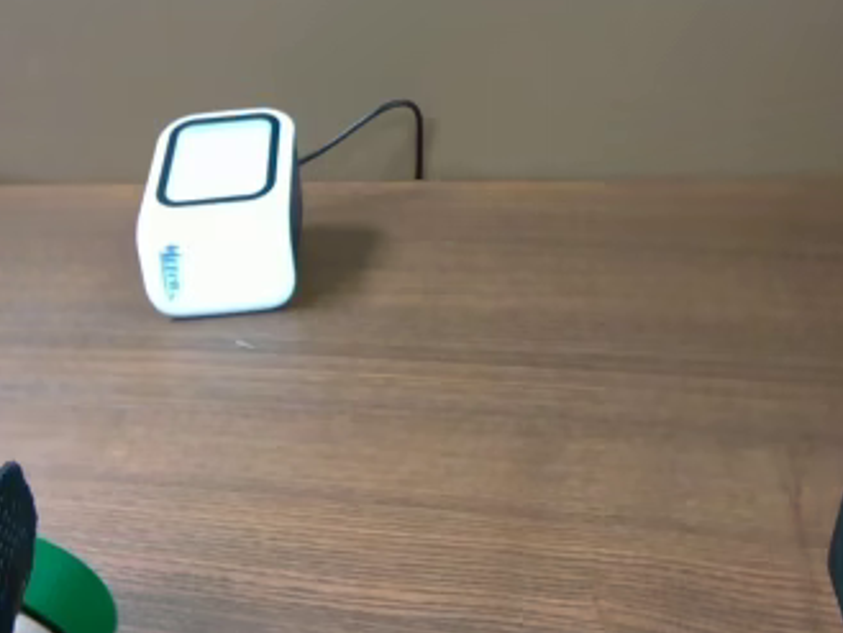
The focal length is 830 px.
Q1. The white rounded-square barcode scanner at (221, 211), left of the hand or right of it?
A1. left

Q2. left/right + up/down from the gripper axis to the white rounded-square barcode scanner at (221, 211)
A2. left: 12.5 cm; down: 13.1 cm

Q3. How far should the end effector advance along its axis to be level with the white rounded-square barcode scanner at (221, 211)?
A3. 36.5 cm

